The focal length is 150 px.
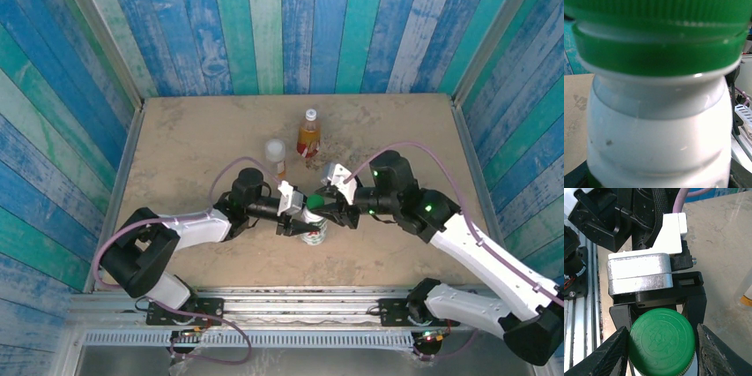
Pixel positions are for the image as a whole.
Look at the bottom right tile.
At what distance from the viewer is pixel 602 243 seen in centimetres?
21.3

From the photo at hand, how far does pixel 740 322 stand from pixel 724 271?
5.96 inches

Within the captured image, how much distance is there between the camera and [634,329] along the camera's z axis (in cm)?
8.9

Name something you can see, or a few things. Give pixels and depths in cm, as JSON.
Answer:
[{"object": "green cap", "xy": [661, 343], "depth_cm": 8.3}]

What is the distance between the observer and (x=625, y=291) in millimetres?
95

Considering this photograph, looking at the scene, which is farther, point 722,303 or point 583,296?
point 583,296

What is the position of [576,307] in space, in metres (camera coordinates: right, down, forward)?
(-0.212, 0.068, 0.401)

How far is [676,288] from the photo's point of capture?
0.500 feet

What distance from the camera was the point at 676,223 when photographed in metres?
0.11

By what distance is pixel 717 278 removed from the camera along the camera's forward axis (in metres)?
0.42

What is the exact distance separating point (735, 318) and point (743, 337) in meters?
0.04

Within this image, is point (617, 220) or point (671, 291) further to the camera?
point (617, 220)

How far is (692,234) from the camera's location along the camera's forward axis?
0.54 meters

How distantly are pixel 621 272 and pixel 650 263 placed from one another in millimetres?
19

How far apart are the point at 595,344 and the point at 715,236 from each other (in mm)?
484

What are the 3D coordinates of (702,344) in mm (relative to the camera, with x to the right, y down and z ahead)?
(24, 33, 81)

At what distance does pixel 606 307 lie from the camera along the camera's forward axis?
1.292 feet

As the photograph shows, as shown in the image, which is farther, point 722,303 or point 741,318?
point 722,303
